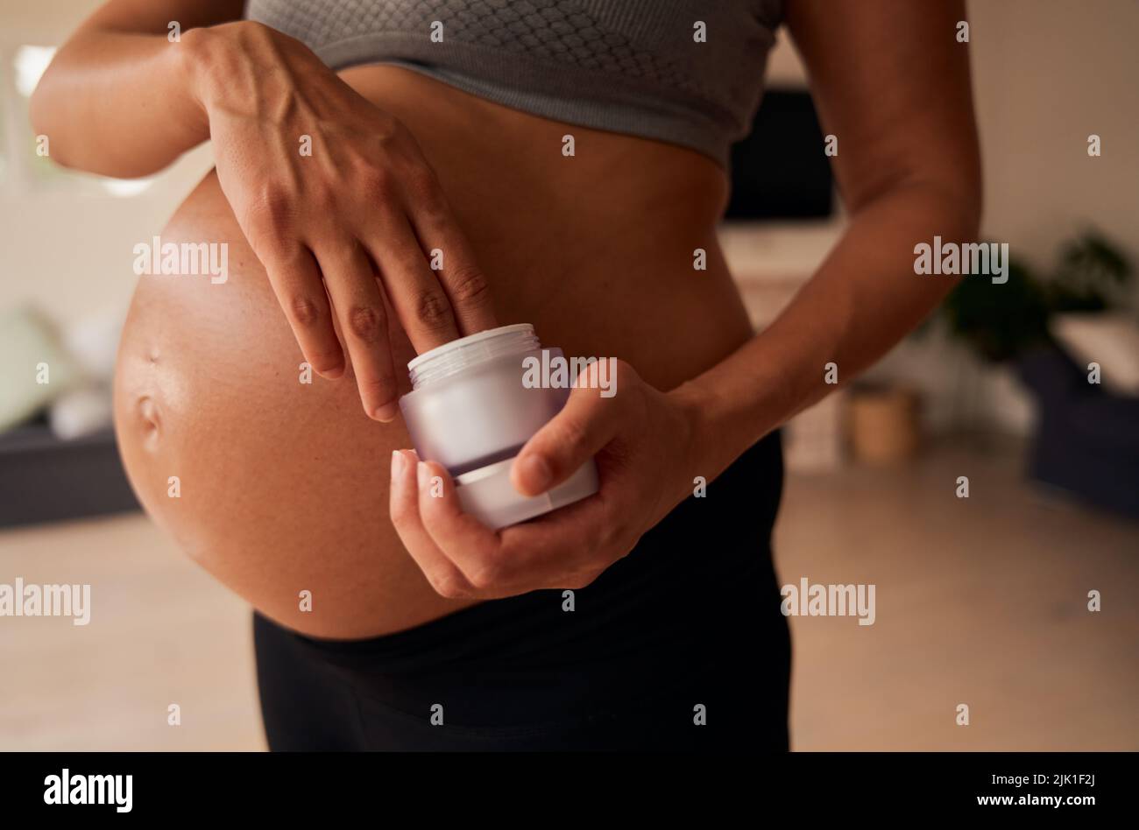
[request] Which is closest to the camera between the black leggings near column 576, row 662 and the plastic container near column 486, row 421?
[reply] The plastic container.
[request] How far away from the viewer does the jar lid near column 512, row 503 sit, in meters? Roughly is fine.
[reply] Approximately 0.51 meters.
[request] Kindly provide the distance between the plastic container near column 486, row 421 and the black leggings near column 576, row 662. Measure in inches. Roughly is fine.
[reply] Approximately 8 inches.
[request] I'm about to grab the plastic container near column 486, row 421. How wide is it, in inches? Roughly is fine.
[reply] Approximately 3 inches.
